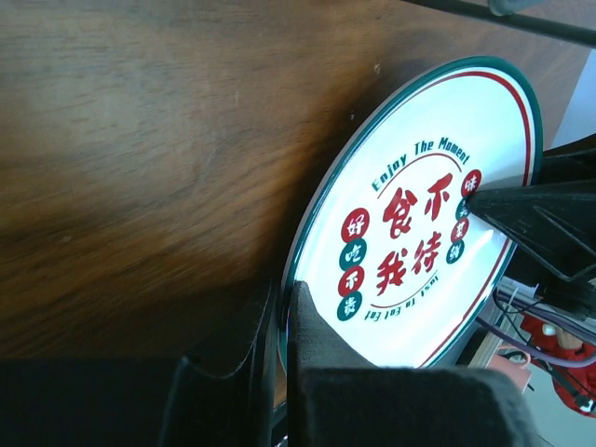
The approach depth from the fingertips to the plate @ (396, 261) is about 0.040 m.
